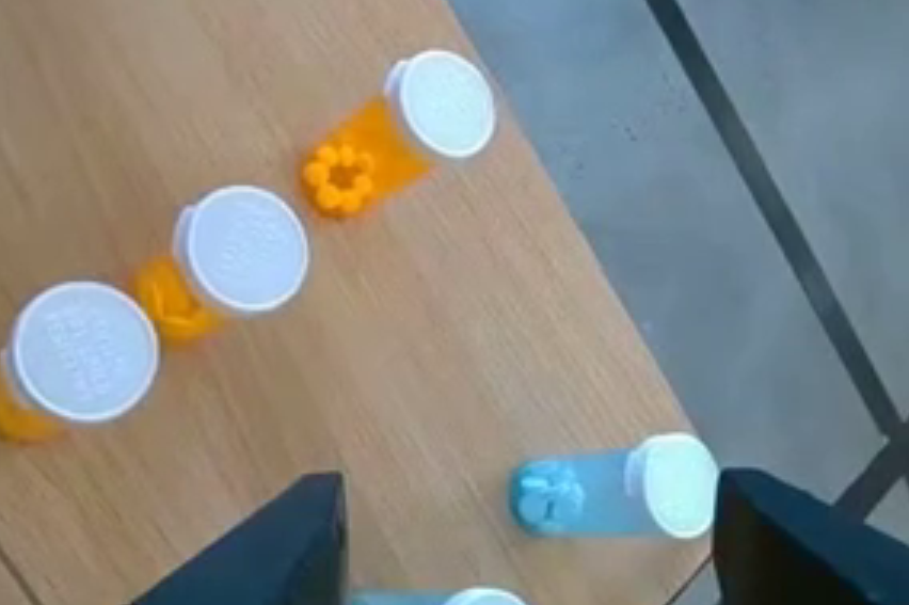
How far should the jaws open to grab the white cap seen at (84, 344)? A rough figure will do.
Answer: 25 mm
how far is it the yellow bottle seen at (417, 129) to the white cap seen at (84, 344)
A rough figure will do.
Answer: 91 mm
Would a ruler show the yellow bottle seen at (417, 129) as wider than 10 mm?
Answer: Yes
